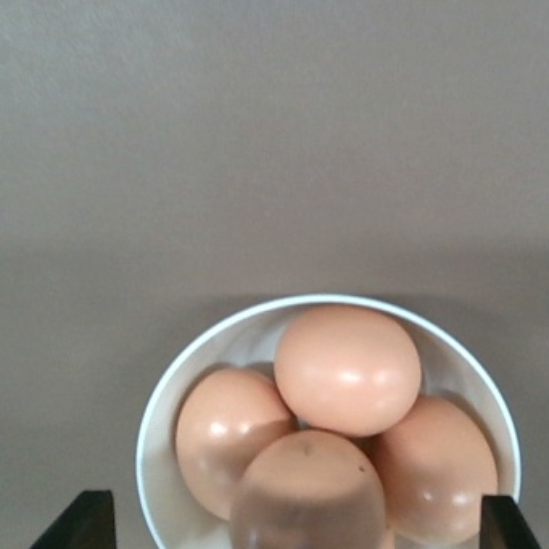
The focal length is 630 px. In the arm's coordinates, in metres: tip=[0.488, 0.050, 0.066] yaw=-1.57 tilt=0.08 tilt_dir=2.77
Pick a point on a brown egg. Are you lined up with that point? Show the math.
Brown egg: pixel (234, 414)
Going straight down, the gripper lands at: (302, 507)
Error right in the picture: about -0.023 m
Error up in the picture: about 0.013 m
Picture right, in the arm's axes = (cos(yaw), sin(yaw)) = (cos(-1.57), sin(-1.57)) = (0.001, -1.000)
Picture up, in the arm's axes = (-sin(yaw), cos(yaw)) = (1.000, 0.001)
Move = error right * picture right + error up * picture up = -0.023 * (0.001, -1.000) + 0.013 * (1.000, 0.001) = (0.013, 0.023) m
Goal = tip + move = (0.488, 0.050) + (0.013, 0.023) = (0.501, 0.073) m
Distance to move = sqrt(0.013^2 + 0.023^2) = 0.026 m
Lined up (within 0.02 m)? 0.026 >= 0.02, so no
